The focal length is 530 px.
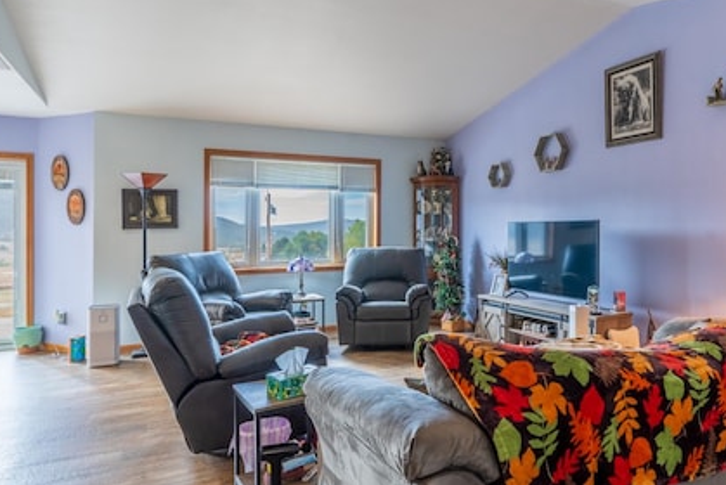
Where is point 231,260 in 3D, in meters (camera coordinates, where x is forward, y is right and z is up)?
(5.93, -1.40, -0.19)

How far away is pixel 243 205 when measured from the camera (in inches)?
235

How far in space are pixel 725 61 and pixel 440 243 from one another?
140 inches

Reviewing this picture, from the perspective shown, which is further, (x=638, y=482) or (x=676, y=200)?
(x=676, y=200)

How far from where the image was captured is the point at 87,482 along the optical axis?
2.76 meters

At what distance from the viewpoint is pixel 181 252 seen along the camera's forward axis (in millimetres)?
5667

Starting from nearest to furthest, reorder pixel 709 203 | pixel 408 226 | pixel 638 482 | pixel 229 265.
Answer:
pixel 638 482
pixel 709 203
pixel 229 265
pixel 408 226

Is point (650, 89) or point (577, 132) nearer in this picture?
point (650, 89)

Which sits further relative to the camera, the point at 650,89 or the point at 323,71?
the point at 323,71

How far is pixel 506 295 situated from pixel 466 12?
8.54ft

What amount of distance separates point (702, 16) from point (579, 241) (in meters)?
1.88

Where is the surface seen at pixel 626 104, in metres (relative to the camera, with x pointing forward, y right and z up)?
(4.12, 2.17, 1.13)

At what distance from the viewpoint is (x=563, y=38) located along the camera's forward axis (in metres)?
4.45

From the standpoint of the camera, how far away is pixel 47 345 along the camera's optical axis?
18.5 ft

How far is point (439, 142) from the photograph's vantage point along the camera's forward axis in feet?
22.0

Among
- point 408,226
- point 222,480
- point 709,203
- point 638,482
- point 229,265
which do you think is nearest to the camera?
point 638,482

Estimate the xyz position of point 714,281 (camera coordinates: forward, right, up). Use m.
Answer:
(3.48, 2.46, -0.27)

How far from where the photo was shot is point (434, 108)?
18.7 feet

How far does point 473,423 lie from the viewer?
128 centimetres

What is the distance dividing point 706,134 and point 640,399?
9.79 feet

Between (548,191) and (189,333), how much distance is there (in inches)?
142

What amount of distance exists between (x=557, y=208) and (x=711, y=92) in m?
1.71

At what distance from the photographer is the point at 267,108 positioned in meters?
5.44
